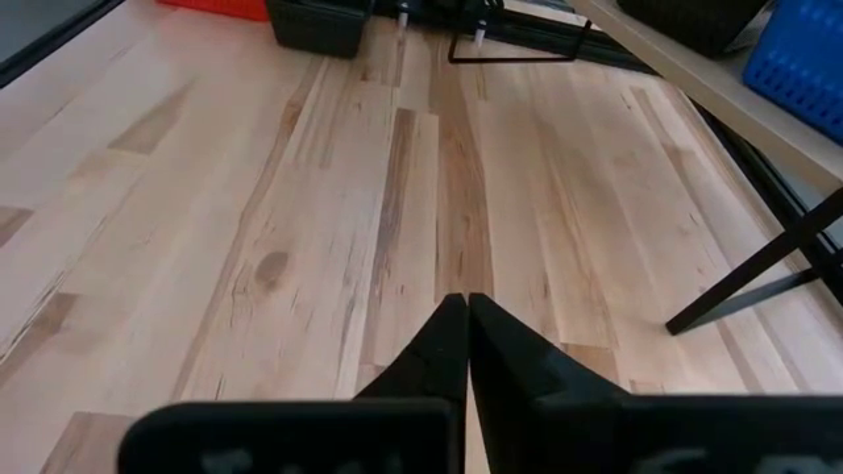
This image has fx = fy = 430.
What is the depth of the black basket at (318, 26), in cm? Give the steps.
Actual size ~ 9.6 cm
Edge pixels: (274, 28), (362, 28)
Size in the image = 362 - 274 = 88 px
Depth = focal length * actual size / size in the image = 430 * 9.6 / 88 = 46.9 cm
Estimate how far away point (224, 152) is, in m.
0.347
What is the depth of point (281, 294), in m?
0.272
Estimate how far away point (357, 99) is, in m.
0.436
